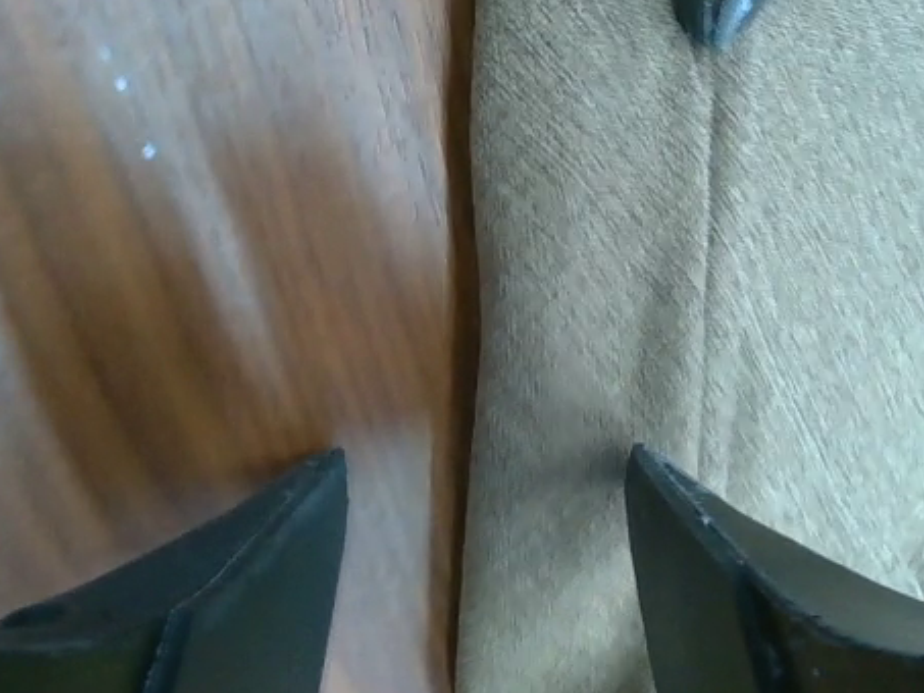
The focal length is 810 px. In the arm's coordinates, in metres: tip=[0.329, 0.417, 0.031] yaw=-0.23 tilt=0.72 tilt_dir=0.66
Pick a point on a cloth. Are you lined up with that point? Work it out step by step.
Cloth: pixel (812, 259)
Spot straight below the gripper: (448, 436)
Gap right in the picture ≈ 0.095 m
Gap up in the picture ≈ 0.027 m
Picture right, in the arm's axes = (cos(yaw), sin(yaw)) = (cos(-0.23), sin(-0.23)) = (0.974, -0.228)
Picture up, in the arm's axes = (-sin(yaw), cos(yaw)) = (0.228, 0.974)
Move = gap right × picture right + gap up × picture up = 0.095 × (0.974, -0.228) + 0.027 × (0.228, 0.974) = (0.099, 0.005) m
Goal = tip + move = (0.329, 0.417) + (0.099, 0.005) = (0.428, 0.422) m
Length of the move = √(0.099² + 0.005²) = 0.099 m
Lined up (within 0.02 m)? 0.099 ≥ 0.02, so no
